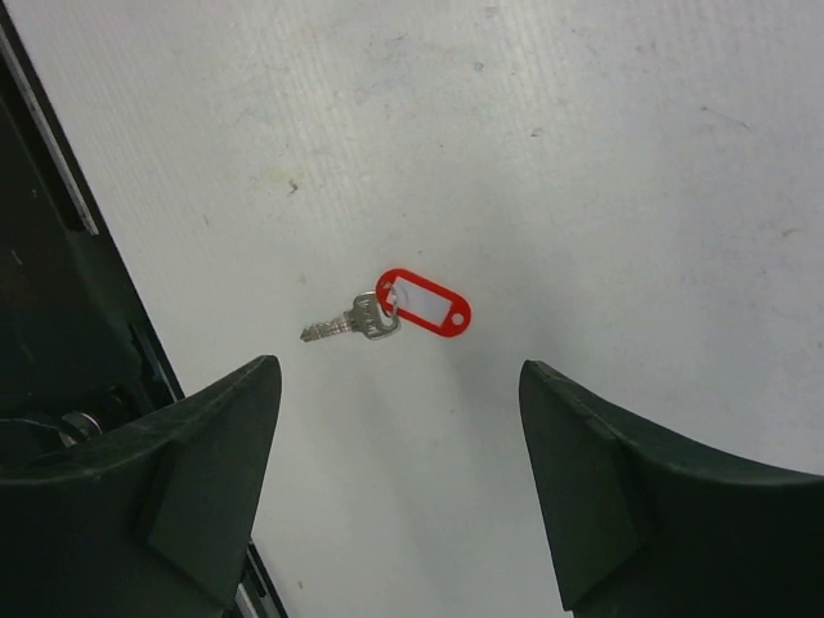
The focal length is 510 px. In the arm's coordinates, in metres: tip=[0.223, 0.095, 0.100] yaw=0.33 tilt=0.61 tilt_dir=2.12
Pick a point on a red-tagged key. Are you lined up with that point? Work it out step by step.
Red-tagged key: pixel (422, 303)
Spot straight below the gripper: (434, 288)
Offset right in the image ≈ -0.006 m
Offset up in the image ≈ -0.008 m
Image right, in the arm's axes = (cos(yaw), sin(yaw)) = (cos(0.33), sin(0.33)) = (0.946, 0.324)
Image up, in the arm's axes = (-sin(yaw), cos(yaw)) = (-0.324, 0.946)
Move = offset right × image right + offset up × image up = -0.006 × (0.946, 0.324) + (-0.008) × (-0.324, 0.946) = (-0.003, -0.010) m
Goal = tip + move = (0.223, 0.095) + (-0.003, -0.010) = (0.220, 0.085) m
Distance to move = √((-0.003)² + (-0.010)²) = 0.010 m
Lined up (within 0.02 m)? 0.010 < 0.02, so yes
